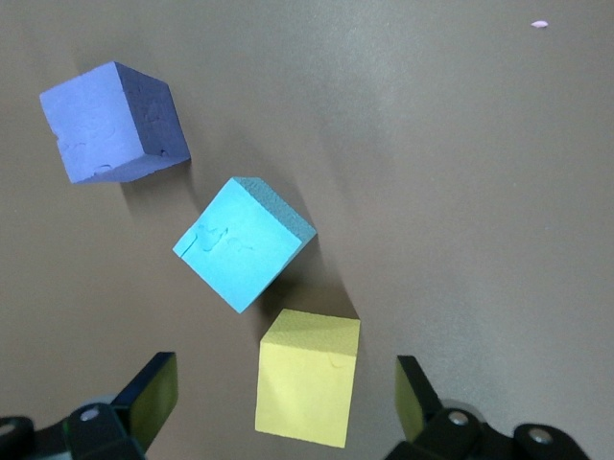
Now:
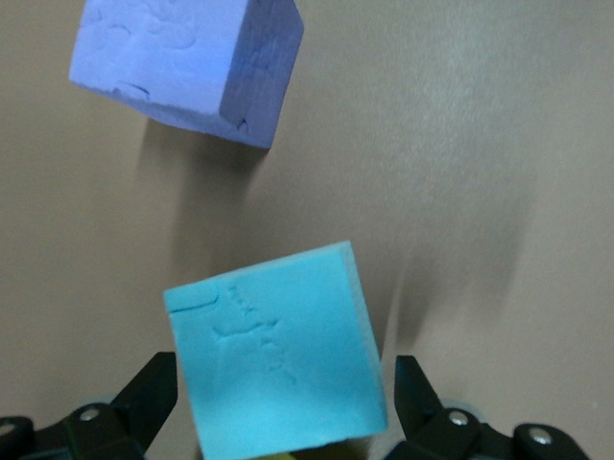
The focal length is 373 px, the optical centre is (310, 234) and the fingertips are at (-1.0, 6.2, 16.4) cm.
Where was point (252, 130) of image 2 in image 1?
[171, 153]
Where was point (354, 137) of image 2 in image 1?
[230, 123]
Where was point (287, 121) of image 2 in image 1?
[189, 137]
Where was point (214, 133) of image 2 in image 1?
[157, 169]
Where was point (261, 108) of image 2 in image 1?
[169, 139]
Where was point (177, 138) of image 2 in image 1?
[141, 184]
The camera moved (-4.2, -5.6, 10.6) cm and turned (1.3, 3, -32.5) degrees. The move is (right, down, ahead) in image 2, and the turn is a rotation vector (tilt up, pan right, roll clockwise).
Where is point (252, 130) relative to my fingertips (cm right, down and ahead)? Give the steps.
Match in image 1: (171, 153)
Lens distortion: small
With the camera's turn undone = (171, 153) rotated by (-1.3, -3, 32.5) degrees = (215, 92)
Disparity in y = 92 − 130 = -38 px
Pixels from centre = 92 − 234 = -142 px
Depth = (focal length × move down − pixels from centre × move ahead) ÷ disparity = (373 × (-5.6) − (-142) × 10.6) ÷ (-38) = (-2088.8 − (-1505.2)) ÷ (-38) = -583.6 ÷ (-38) = 15.4 cm
Right of the camera = (x − centre x) × depth ÷ focal length = (252 − 310) × 15.4 ÷ 373 = -2.4 cm
Down from the camera = (y − centre y) × depth ÷ focal length = (130 − 234) × 15.4 ÷ 373 = -4.3 cm
From the fingertips = (right, down, depth) − fingertips = (-2.4, -4.3, 15.4) − (-1.0, 6.2, 16.4) = (-1.4, -10.5, -1.0) cm
Between the fingers? no
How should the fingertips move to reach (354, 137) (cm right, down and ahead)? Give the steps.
Match in image 1: (230, 123)
Lens distortion: small
With the camera's turn undone = (230, 123) rotated by (-1.3, -3, 32.5) degrees = (281, 100)
Disparity in x = 281 − 354 = -73 px
Pixels from centre = 281 − 310 = -29 px
Depth = (focal length × move right − pixels from centre × move ahead) ÷ disparity = (373 × (-4.2) − (-29) × 10.6) ÷ (-73) = (-1566.6 − (-307.4)) ÷ (-73) = -1259.2 ÷ (-73) = 17.2 cm
Right of the camera = (x − centre x) × depth ÷ focal length = (354 − 310) × 17.2 ÷ 373 = 2.0 cm
Down from the camera = (y − centre y) × depth ÷ focal length = (137 − 234) × 17.2 ÷ 373 = -4.5 cm
From the fingertips = (right, down, depth) − fingertips = (2.0, -4.5, 17.2) − (-1.0, 6.2, 16.4) = (3.0, -10.7, 0.8) cm
Between the fingers? no
